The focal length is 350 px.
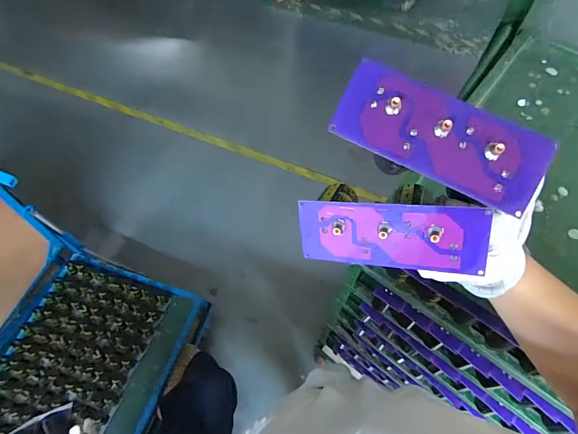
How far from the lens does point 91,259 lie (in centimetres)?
132.9

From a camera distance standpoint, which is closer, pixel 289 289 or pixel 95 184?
pixel 289 289

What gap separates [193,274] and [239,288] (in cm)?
24.5

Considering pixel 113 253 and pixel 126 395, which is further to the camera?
pixel 113 253

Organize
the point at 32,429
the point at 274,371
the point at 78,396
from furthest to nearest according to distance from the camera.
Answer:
the point at 274,371
the point at 78,396
the point at 32,429

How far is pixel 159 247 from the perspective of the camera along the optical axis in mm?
1678

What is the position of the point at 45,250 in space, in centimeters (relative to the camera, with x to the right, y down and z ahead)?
(-81.4, 11.1, 117.0)

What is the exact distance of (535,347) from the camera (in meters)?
0.333

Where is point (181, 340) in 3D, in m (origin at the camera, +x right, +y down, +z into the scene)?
(-0.383, 0.439, 1.239)

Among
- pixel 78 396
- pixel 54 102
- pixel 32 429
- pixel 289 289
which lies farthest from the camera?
pixel 54 102

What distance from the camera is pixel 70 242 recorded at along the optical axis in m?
1.287

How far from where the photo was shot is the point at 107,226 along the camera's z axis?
5.665 ft

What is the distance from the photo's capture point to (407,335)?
65.8cm

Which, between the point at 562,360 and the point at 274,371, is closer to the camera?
the point at 562,360

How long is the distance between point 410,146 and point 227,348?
1.349m

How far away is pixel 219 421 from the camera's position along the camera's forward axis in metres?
0.828

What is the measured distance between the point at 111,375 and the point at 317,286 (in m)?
0.776

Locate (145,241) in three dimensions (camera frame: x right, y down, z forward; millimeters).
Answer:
(-718, 124, 1745)

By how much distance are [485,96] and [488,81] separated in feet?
0.127

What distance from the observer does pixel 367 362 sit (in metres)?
1.026

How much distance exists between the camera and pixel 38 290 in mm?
1311

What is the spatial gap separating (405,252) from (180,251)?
1564 mm

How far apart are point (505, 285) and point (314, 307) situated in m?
1.121
